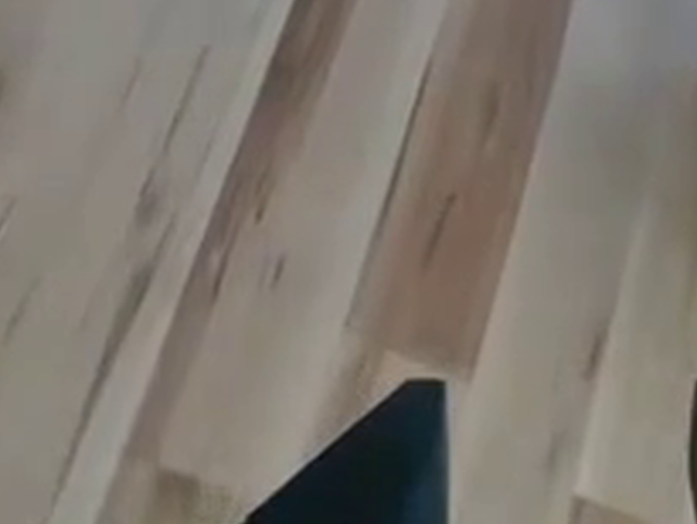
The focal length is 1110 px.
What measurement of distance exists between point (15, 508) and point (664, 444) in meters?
0.20

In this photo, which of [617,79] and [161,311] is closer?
[161,311]

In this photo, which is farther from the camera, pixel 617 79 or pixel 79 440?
pixel 617 79

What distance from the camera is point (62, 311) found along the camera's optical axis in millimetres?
271

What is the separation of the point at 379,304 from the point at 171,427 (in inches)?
2.64

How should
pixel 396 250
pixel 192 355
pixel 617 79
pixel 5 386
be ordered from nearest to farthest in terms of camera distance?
pixel 5 386, pixel 192 355, pixel 396 250, pixel 617 79

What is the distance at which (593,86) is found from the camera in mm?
359

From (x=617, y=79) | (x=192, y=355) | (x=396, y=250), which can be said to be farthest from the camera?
(x=617, y=79)

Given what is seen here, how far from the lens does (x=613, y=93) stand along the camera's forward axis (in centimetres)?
36.3

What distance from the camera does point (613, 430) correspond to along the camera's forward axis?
1.120ft

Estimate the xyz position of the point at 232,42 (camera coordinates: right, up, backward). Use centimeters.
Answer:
(-3.0, 5.9, -30.1)

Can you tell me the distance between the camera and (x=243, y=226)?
29.5 centimetres

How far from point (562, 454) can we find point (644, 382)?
4.1cm

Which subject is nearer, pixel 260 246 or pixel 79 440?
pixel 79 440

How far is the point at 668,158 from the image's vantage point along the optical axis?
0.37m

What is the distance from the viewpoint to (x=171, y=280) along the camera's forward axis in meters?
0.28

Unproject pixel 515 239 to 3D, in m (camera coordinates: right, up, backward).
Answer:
(0.052, 0.007, -0.335)

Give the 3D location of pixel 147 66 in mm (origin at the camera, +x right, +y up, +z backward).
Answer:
(-50, 50, -289)

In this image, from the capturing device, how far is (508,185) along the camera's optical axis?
336 mm

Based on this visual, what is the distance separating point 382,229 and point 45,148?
9.3 centimetres

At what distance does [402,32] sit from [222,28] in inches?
2.23

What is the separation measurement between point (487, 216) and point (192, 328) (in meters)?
0.10

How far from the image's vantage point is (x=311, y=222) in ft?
1.00
